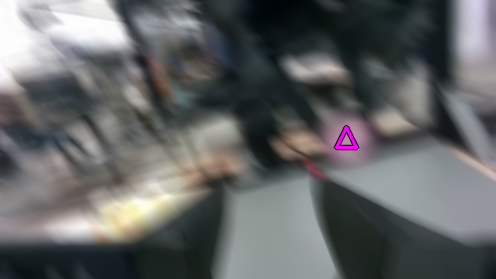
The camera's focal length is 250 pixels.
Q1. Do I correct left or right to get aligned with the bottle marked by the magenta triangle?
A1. Right, as far as I can tell.

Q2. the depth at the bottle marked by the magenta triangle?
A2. 14.0 cm.

